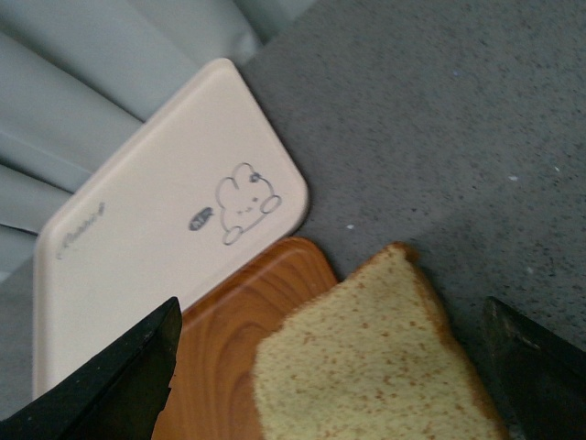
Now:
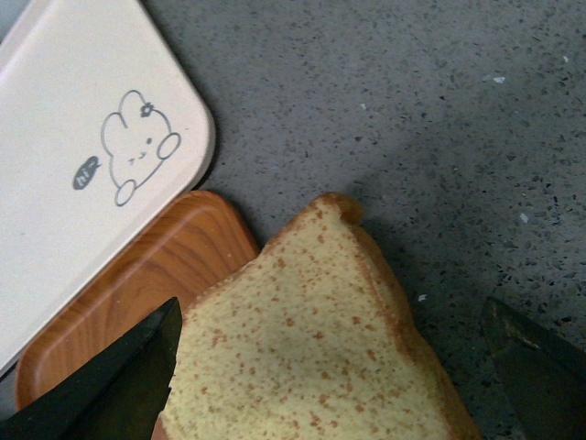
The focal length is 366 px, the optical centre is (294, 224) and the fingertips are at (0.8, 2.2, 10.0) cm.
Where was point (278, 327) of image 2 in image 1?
[356, 329]
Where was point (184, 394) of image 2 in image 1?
[276, 381]
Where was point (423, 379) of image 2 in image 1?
[456, 360]
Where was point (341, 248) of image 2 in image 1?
[404, 276]
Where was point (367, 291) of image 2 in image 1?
[421, 304]
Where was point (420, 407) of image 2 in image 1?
[454, 380]
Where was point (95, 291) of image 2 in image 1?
[202, 307]
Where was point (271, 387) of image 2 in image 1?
[347, 372]
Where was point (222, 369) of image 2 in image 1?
[309, 361]
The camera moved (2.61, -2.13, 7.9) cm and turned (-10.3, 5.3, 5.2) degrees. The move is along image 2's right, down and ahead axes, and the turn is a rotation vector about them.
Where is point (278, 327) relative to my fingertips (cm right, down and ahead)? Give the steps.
In image 1: (356, 329)
Lens distortion: small
Without the rotation = (356, 329) rotated by (10.3, -5.3, -5.2) degrees = (326, 256)
Parallax in y = 256 − 327 = -71 px
Pixels from centre = 256 − 224 = 32 px
Depth = (focal length × move down − pixels from centre × move ahead) / parallax = (366 × (-2.13) − 32 × 7.9) / (-71) = (-779.58 − 252.8) / (-71) = -1032.38 / (-71) = 14.5 cm
Right of the camera = (x − centre x) × depth / focal length = (278 − 294) × 14.5 / 366 = -0.6 cm
Down from the camera = (y − centre y) × depth / focal length = (327 − 224) × 14.5 / 366 = 4.1 cm
From the fingertips = (right, down, depth) − fingertips = (-0.6, 4.1, 14.5) − (0.8, 2.2, 10.0) = (-1.4, 1.9, 4.5) cm
Would the fingertips close on that exact spot? no
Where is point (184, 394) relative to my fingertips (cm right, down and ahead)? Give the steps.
In image 1: (276, 381)
Lens distortion: small
Without the rotation = (276, 381) rotated by (10.3, -5.3, -5.2) degrees = (255, 311)
Parallax in y = 311 − 394 = -83 px
Pixels from centre = 311 − 224 = 87 px
Depth = (focal length × move down − pixels from centre × move ahead) / parallax = (366 × (-2.13) − 87 × 7.9) / (-83) = (-779.58 − 687.3) / (-83) = -1466.88 / (-83) = 17.7 cm
Right of the camera = (x − centre x) × depth / focal length = (184 − 294) × 17.7 / 366 = -5.3 cm
Down from the camera = (y − centre y) × depth / focal length = (394 − 224) × 17.7 / 366 = 8.2 cm
From the fingertips = (right, down, depth) − fingertips = (-5.3, 8.2, 17.7) − (0.8, 2.2, 10.0) = (-6.1, 6.0, 7.7) cm
Would the fingertips close on that exact spot? no
